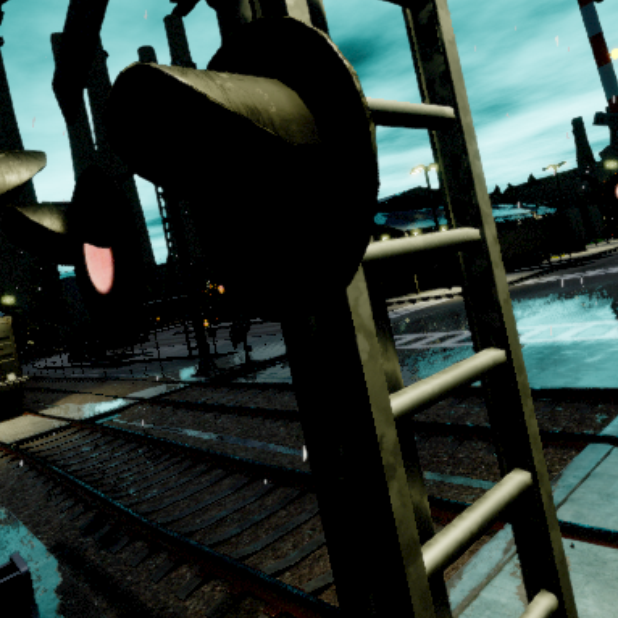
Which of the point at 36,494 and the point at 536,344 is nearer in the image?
the point at 36,494

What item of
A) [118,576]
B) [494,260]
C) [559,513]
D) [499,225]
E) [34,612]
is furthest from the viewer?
[499,225]

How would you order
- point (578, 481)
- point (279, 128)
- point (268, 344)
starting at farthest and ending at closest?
point (268, 344) → point (578, 481) → point (279, 128)

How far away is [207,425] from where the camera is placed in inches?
551

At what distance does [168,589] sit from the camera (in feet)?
20.4

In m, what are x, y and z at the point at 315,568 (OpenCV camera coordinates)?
(0.07, 2.86, 5.95)

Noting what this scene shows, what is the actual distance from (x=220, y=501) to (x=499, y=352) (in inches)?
293

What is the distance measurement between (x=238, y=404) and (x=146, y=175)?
14803mm

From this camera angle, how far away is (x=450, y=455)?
8294mm

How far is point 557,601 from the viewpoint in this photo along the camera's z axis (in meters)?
2.04

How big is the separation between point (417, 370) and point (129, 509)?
31.1 feet

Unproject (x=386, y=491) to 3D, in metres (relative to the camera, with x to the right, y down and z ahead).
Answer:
(0.21, 0.50, 1.45)

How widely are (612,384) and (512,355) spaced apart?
394 inches

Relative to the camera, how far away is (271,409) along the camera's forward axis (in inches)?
512

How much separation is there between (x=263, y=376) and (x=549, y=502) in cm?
1837

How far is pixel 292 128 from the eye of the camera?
1013mm

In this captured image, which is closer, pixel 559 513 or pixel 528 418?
pixel 528 418

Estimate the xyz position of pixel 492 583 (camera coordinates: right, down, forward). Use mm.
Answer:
(1648, 2436, 4795)

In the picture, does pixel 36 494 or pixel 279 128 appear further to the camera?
pixel 36 494

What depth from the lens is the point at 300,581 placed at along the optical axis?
575cm

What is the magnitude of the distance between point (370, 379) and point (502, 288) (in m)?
0.81

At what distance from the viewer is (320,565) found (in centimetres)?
599

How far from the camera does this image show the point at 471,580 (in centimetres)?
486
